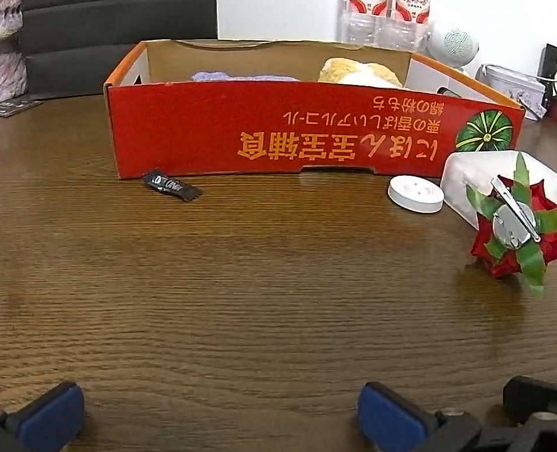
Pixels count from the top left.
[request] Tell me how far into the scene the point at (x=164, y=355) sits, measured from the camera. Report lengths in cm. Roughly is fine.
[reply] 16
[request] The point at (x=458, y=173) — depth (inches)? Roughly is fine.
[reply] 11
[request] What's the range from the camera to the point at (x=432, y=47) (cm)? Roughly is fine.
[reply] 58
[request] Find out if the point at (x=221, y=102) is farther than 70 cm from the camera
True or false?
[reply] False.
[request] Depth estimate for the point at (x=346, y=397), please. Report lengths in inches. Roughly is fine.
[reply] 6
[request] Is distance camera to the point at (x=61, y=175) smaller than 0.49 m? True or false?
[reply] True.
